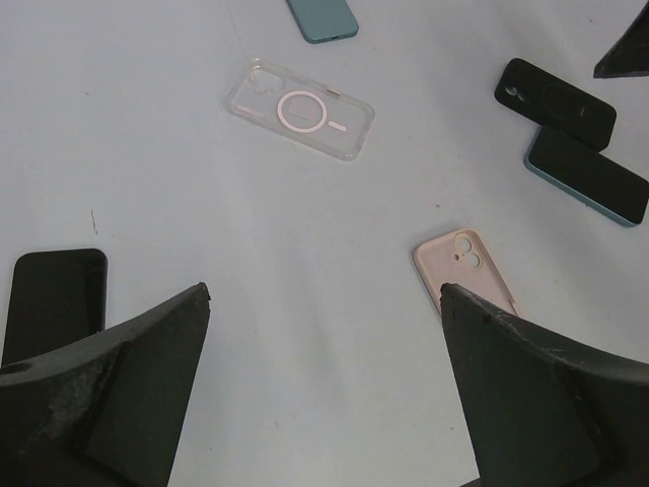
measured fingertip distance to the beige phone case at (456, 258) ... 289 mm.
